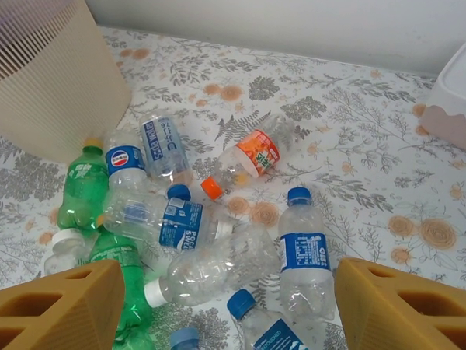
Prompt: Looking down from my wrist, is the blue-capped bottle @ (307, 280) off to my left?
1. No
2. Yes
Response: 1.

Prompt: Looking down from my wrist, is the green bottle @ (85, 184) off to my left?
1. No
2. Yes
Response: 2.

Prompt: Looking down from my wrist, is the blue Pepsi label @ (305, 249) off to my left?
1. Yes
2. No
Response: 2.

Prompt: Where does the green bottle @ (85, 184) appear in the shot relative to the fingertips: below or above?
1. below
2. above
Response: 2.

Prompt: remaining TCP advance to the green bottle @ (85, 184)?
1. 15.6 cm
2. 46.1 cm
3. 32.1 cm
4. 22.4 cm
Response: 3.

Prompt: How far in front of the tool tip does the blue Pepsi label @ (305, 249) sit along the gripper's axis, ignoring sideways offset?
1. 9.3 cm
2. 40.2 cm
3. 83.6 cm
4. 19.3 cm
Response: 4.

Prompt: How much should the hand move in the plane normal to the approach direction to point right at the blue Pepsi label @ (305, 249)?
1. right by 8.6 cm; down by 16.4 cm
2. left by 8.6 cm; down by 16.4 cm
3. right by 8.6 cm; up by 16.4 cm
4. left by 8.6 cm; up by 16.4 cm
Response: 1.

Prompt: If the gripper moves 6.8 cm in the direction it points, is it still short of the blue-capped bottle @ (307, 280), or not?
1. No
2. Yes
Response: 2.

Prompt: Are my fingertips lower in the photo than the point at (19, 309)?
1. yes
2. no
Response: 2.

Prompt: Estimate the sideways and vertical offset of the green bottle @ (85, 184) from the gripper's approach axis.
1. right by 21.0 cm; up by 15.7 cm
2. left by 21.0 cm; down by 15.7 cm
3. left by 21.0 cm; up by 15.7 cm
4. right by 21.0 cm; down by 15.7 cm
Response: 2.

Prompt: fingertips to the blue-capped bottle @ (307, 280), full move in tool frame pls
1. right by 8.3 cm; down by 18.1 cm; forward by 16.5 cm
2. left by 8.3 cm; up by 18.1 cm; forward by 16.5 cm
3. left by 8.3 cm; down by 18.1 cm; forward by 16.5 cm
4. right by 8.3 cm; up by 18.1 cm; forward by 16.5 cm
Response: 1.

